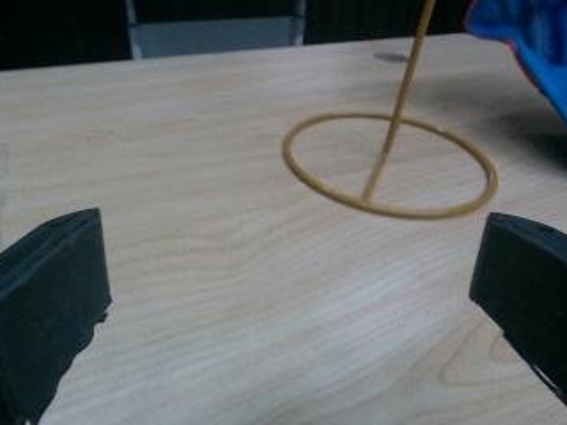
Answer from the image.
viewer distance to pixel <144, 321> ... 17.0cm.
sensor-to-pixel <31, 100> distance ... 35.5cm.
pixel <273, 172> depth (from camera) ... 28.0cm.
